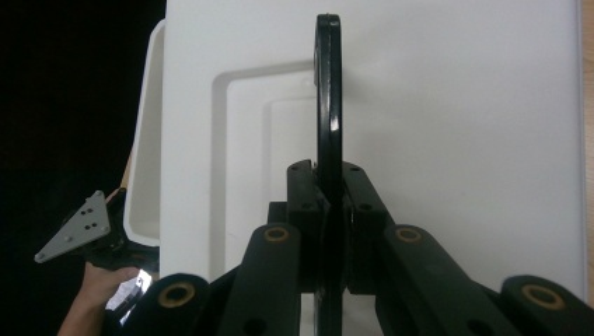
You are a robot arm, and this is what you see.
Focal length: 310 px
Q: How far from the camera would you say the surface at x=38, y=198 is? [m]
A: Close to 1.00 m.
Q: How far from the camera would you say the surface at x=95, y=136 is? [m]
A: Close to 1.09 m.
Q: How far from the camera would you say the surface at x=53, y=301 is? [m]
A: Close to 1.08 m.
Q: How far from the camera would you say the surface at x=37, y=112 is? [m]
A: Close to 0.95 m.
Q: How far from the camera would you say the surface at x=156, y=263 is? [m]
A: Close to 0.39 m.
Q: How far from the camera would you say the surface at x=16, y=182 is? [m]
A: Close to 0.95 m.
